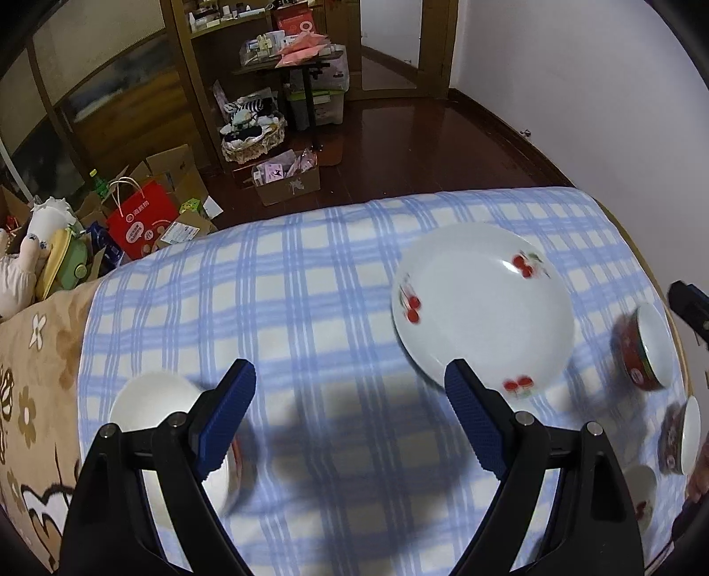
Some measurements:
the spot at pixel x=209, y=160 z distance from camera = 101.6 centimeters.
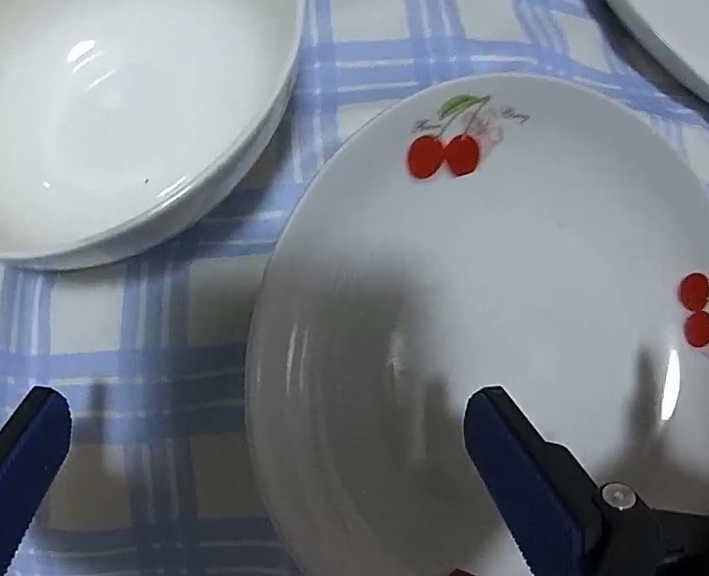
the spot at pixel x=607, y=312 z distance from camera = 15.5 centimeters.
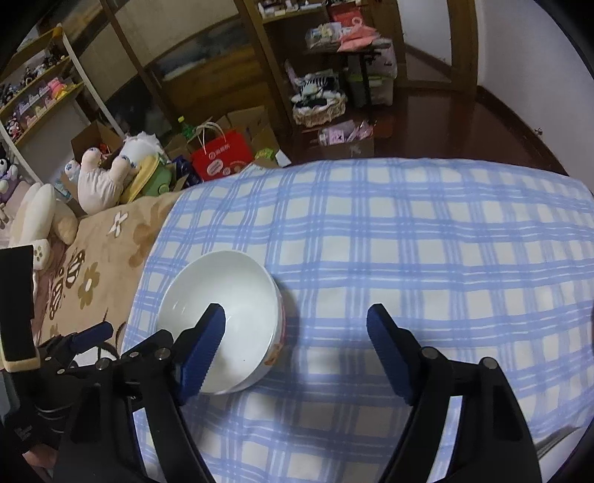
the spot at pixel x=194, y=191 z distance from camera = 37.7 centimeters.
